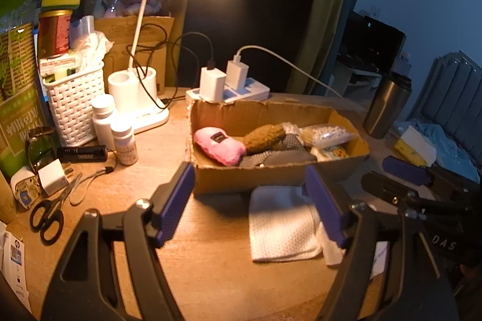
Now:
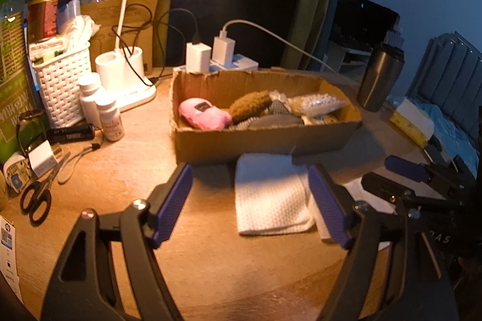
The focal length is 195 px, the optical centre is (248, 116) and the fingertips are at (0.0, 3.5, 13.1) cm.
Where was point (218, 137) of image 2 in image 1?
[237, 173]
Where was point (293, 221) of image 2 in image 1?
[301, 249]
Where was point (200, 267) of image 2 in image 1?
[216, 290]
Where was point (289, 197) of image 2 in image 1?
[299, 227]
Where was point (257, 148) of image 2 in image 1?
[271, 182]
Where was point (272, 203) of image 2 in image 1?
[283, 233]
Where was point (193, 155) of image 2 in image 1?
[210, 186]
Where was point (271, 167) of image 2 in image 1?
[283, 198]
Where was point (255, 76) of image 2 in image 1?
[270, 106]
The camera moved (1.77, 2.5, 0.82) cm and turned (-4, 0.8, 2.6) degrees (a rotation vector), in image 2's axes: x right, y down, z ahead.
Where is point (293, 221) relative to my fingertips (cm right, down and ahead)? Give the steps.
Same point in image 1: (301, 249)
Lens distortion: too large to triangulate
Estimated depth ≈ 18.3 cm
Right of the camera ≈ 4.8 cm
Down from the camera ≈ 11.2 cm
From the fingertips = (right, down, depth) - fingertips = (4.8, 11.2, 18.3) - (0.0, 3.5, 13.1) = (4.8, 7.7, 5.2) cm
Between the fingers? no
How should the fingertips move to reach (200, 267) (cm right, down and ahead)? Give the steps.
Same point in image 1: (216, 290)
Lens distortion: too large to triangulate
Estimated depth ≈ 13.2 cm
Right of the camera ≈ -4.3 cm
Down from the camera ≈ 13.4 cm
From the fingertips = (right, down, depth) - fingertips = (-4.3, 13.4, 13.2) - (0.0, 3.5, 13.1) = (-4.3, 9.9, 0.1) cm
Between the fingers? no
